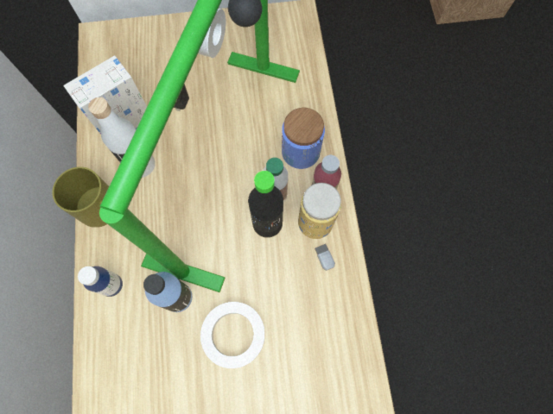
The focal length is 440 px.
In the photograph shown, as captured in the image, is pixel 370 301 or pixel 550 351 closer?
pixel 370 301

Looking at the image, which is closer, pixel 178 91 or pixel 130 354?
pixel 178 91

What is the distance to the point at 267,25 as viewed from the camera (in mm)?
850

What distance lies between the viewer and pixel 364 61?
1.76 meters

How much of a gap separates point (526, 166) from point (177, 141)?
4.327 feet

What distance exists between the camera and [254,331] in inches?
31.07

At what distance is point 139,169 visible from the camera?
0.49 meters

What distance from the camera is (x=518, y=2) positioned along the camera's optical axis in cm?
185.5

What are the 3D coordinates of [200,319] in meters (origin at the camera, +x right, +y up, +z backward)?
(-0.140, -0.209, -0.819)

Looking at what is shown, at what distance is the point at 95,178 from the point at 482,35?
1655 millimetres

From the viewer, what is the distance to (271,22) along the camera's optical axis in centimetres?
103.1

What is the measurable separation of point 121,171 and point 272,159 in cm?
32.4

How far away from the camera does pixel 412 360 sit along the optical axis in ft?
4.62

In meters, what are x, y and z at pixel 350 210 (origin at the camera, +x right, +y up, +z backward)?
(0.148, -0.006, -0.886)

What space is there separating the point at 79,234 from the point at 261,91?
48.2 cm

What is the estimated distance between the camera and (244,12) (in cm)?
70.7

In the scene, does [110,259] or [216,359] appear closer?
[216,359]
